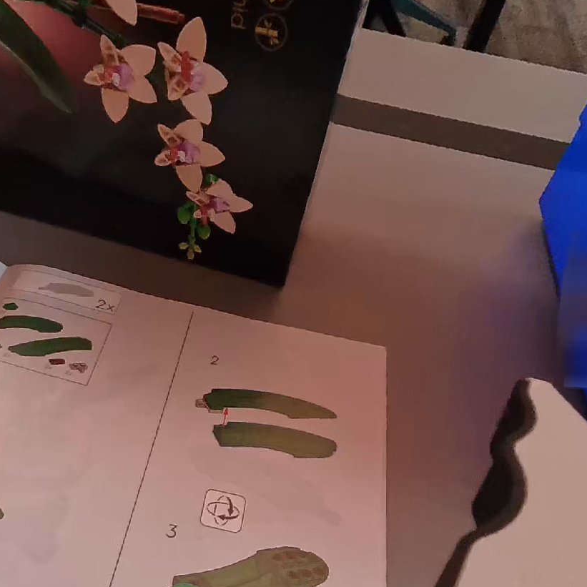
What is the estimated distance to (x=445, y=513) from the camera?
231 mm

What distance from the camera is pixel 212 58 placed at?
24.4 centimetres

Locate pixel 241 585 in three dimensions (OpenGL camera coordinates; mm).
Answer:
(-18, -105, -188)

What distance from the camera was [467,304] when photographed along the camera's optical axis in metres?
0.335

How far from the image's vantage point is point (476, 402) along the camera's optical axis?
0.282m

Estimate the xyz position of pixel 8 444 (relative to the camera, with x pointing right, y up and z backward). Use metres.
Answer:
(-0.114, -0.061, -0.208)

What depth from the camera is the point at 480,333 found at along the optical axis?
31.9 centimetres

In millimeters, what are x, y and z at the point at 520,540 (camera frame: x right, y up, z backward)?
(31, -35, -80)

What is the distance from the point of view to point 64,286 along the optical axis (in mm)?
280

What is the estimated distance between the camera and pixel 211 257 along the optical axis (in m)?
0.306

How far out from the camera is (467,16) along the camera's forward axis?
2.897 m

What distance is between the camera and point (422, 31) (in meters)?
2.661
